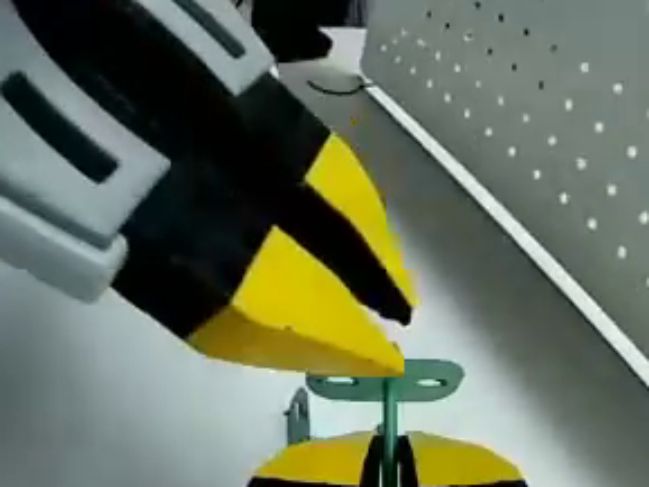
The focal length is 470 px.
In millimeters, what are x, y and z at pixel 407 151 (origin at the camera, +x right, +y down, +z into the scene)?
(67, -74, 374)

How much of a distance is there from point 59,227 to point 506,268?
0.885 feet

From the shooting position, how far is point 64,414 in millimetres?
172

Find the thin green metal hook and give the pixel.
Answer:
(385, 384)

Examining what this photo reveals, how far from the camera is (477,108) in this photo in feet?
1.047

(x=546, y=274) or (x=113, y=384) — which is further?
(x=546, y=274)

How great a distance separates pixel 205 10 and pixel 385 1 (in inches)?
13.80

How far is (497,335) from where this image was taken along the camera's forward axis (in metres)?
0.243

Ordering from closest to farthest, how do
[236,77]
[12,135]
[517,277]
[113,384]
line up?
[12,135], [236,77], [113,384], [517,277]

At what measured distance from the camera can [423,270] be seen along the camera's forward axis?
27.4 centimetres

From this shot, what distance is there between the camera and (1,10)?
0.208ft

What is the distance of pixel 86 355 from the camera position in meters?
0.195

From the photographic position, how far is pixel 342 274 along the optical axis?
11.5 centimetres

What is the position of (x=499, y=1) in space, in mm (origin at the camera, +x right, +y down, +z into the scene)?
(116, -164, 275)

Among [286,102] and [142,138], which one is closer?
[142,138]

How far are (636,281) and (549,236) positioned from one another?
69 mm

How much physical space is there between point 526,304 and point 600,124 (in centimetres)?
11.5

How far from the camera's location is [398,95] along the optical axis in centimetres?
40.5
